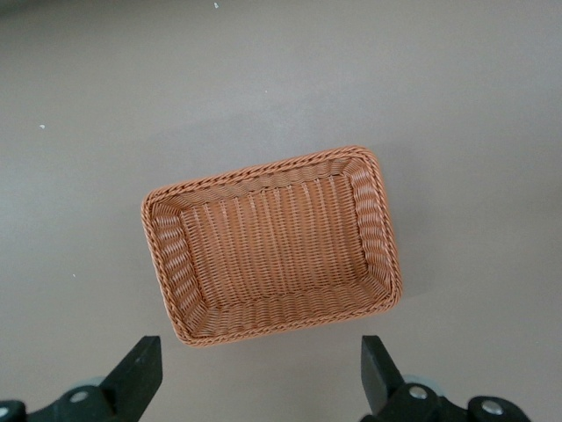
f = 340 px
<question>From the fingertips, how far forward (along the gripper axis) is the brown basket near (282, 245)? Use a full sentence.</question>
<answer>The approach depth from the fingertips to the brown basket near (282, 245) is about 14.8 in.</answer>
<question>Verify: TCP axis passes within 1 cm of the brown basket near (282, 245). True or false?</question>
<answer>False</answer>
